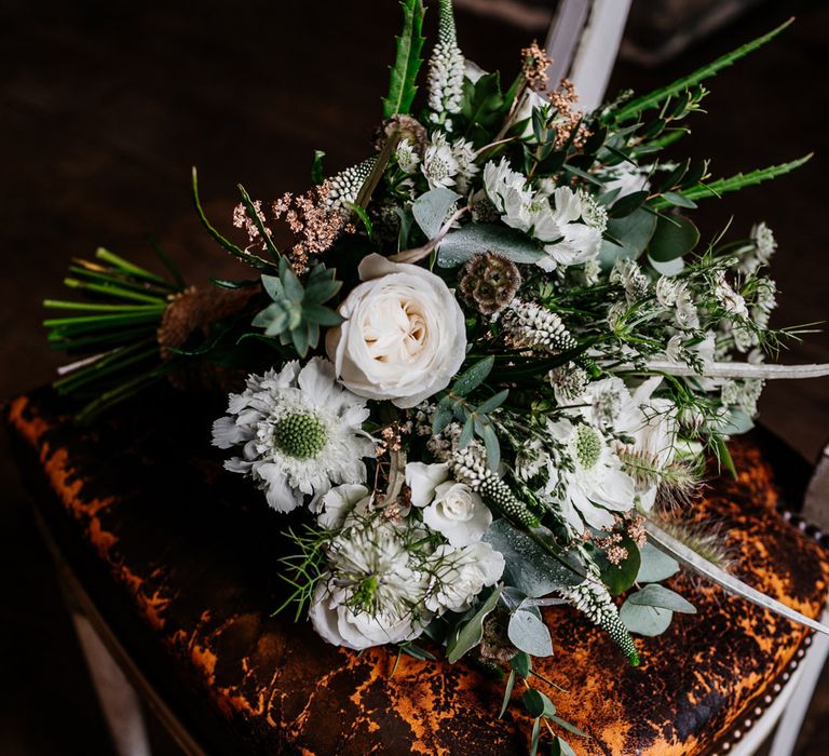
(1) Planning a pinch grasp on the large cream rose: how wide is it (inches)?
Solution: The width across the large cream rose works out to 2.5 in.
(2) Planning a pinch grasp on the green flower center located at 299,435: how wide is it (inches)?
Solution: The width across the green flower center located at 299,435 works out to 1.0 in.
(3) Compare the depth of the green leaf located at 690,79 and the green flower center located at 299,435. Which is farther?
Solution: Comparing the green flower center located at 299,435 and the green leaf located at 690,79, the more distant object is the green leaf.
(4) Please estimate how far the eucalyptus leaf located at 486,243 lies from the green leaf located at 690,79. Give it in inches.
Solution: From the eucalyptus leaf located at 486,243 to the green leaf located at 690,79 it is 6.5 in.
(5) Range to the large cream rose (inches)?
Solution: From where the picture was taken, the large cream rose is about 22.2 in away.
